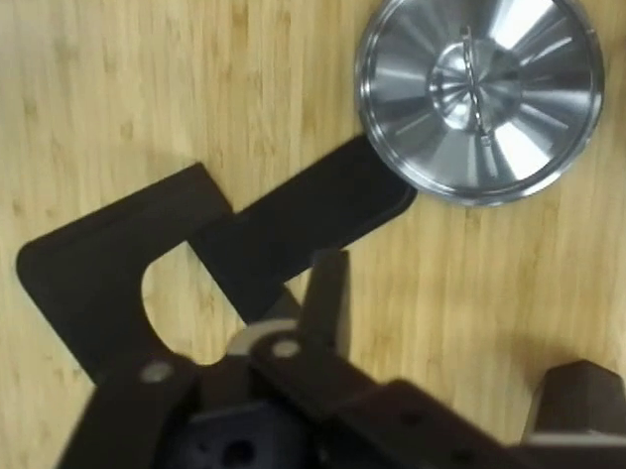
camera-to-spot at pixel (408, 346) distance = 41.6 cm
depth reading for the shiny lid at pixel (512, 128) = 34.7 cm
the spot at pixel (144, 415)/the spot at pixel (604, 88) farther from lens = the spot at pixel (604, 88)
